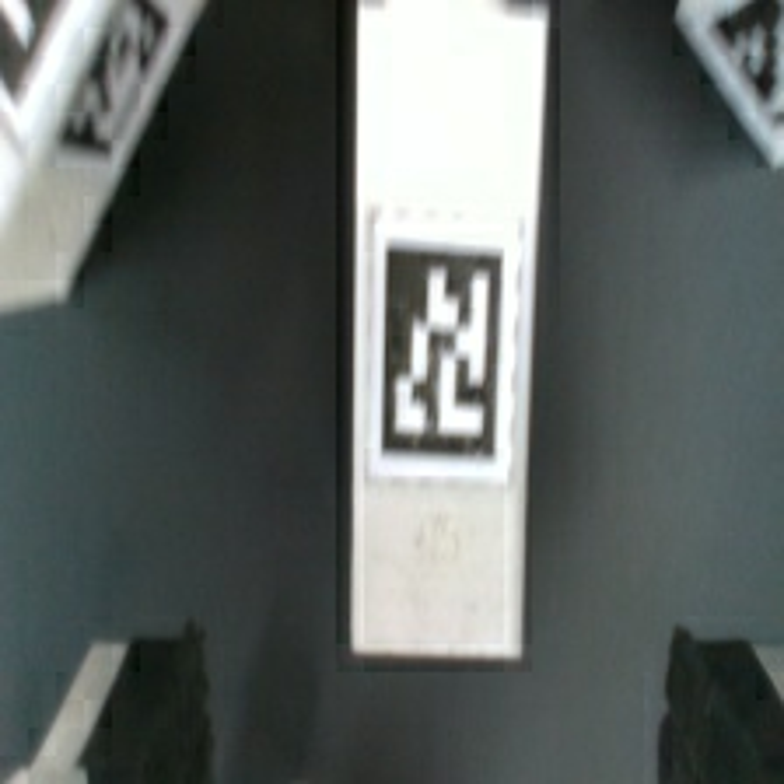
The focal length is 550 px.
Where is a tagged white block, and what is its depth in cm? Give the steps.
Pixel: (449, 113)
Edges: (354, 327), (529, 330)
Apparent size = √((529 − 354)² + (330 − 327)²) = 175 px
Real size ≈ 3.0 cm
Distance from the camera = focal length × real size / apparent size = 550 × 3.0 / 175 = 9.4 cm
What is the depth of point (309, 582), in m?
0.126
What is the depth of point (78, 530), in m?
0.122
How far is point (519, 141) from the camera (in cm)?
9.1
